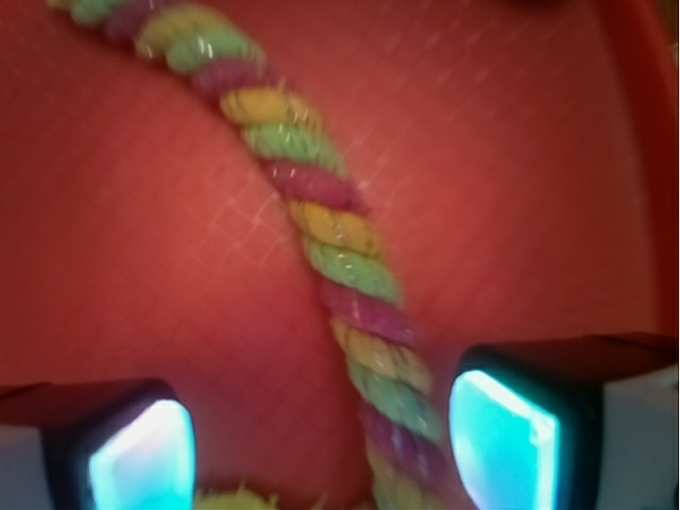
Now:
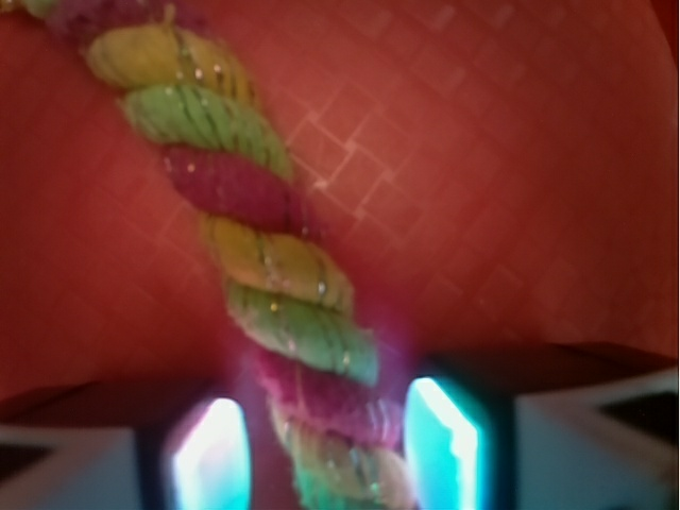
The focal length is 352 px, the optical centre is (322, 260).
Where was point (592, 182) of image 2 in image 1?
[545, 185]
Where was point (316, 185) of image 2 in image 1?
[361, 184]
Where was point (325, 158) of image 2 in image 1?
[366, 168]
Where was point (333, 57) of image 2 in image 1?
[370, 104]
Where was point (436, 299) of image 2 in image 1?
[440, 262]
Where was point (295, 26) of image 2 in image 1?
[347, 84]
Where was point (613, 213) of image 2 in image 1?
[562, 206]
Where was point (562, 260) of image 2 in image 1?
[527, 238]
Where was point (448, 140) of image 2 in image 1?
[446, 157]
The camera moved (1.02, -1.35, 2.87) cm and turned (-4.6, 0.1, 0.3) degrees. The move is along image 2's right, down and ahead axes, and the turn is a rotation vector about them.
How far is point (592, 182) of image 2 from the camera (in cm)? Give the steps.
Same point in image 1: (545, 185)
Lens distortion: too large to triangulate
Estimated depth: about 6.1 cm
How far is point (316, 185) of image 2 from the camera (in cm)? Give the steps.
Same point in image 1: (361, 184)
Lens distortion: small
Without the rotation = (361, 184) rotated by (4.6, -0.1, -0.3) degrees = (361, 154)
Shift in x = 361 - 316 = 45 px
Pixels from centre = 361 - 322 = 39 px
Depth = (focal length * move right - pixels from centre * move ahead) / shift = (352 * 1.02 - 39 * 2.87) / 45 = (359.04 - 111.93) / 45 = 247.11 / 45 = 5.5 cm
